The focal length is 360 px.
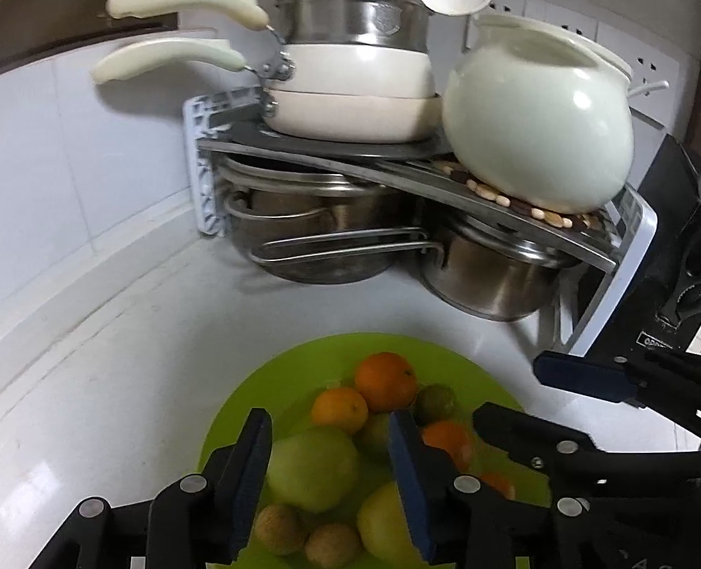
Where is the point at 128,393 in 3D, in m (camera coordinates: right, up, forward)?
(-0.168, -0.078, 0.220)

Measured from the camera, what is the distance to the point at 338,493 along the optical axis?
0.155 meters

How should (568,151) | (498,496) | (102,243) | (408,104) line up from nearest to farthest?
(498,496), (568,151), (408,104), (102,243)

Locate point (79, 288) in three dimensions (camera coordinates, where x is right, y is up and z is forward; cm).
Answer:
(-25.1, 0.4, 26.0)

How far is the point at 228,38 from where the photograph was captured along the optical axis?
31.1 centimetres

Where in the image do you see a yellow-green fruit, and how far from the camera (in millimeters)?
[383,519], 136 millimeters

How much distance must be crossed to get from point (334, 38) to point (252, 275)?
0.238m

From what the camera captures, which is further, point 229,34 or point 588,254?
point 229,34

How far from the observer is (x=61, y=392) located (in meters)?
0.207

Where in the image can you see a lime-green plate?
[242,404]

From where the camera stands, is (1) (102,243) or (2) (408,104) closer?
(2) (408,104)

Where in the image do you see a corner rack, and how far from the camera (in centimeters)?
(391,167), 25.8 centimeters

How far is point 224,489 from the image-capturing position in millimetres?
71

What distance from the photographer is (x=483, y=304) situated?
317 mm

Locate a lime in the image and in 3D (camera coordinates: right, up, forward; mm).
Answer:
(434,404), at (55, -76, 213)

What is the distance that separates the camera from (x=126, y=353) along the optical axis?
0.822ft

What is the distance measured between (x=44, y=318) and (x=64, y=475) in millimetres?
147

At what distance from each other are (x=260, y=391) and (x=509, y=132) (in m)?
0.232

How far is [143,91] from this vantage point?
0.852ft

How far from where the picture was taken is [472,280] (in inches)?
12.17

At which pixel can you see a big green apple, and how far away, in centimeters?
(313, 469), 15.2 centimeters

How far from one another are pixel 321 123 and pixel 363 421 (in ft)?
0.737

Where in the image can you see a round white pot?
(534, 128)
